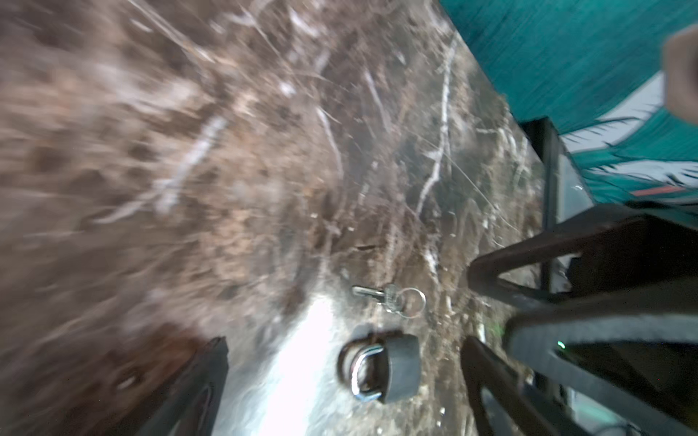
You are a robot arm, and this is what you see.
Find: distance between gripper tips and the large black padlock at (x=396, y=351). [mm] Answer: 66 mm
